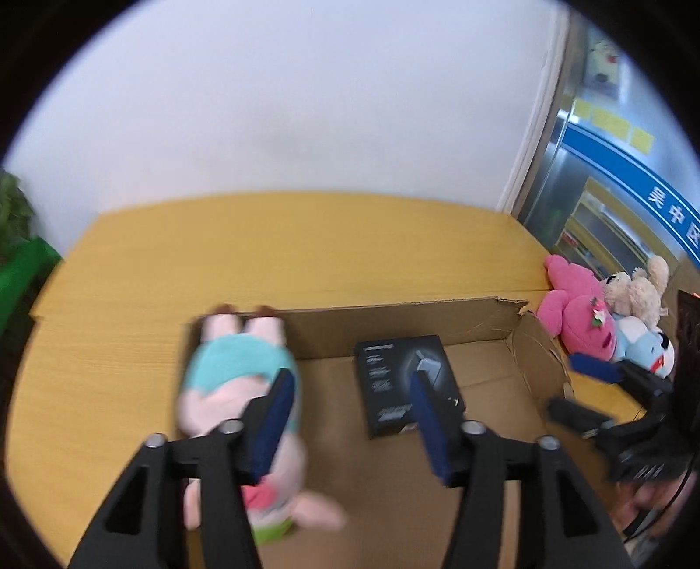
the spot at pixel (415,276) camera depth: 46 cm.
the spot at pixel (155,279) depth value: 36 cm.
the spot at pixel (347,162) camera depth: 62 cm.
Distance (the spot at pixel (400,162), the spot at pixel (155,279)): 63 cm.
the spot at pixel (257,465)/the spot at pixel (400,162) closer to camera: The spot at pixel (257,465).
